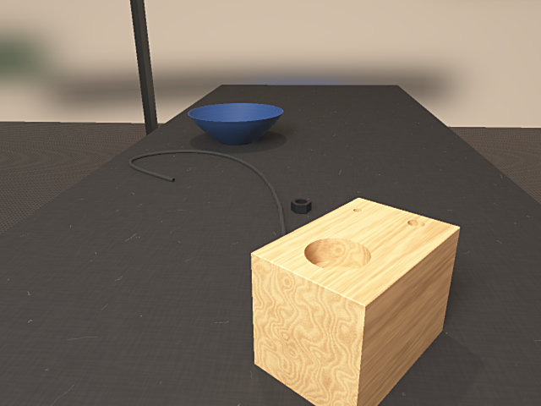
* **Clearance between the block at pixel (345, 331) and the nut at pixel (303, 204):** 143 mm
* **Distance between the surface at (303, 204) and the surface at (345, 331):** 265 mm
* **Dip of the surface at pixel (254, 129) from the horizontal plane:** 47°
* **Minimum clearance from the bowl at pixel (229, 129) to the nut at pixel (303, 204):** 224 mm
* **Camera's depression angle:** 23°
